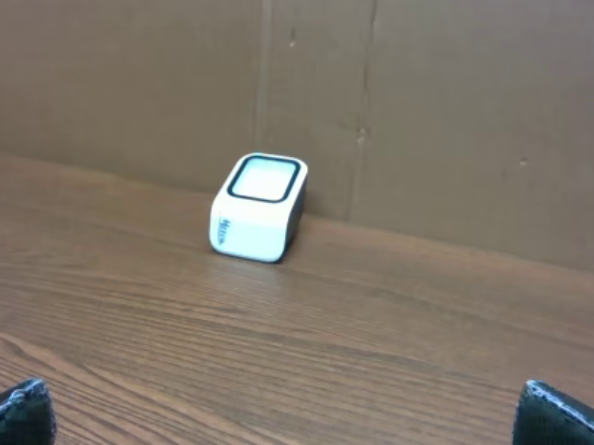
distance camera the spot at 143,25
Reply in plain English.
From where the picture was taken, the spot at 143,25 is about 684mm away.
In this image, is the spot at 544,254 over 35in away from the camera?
nope
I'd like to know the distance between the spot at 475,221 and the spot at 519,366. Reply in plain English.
A straight line from the spot at 475,221 to the spot at 519,366 would be 240mm long.
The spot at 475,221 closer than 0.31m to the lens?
nope
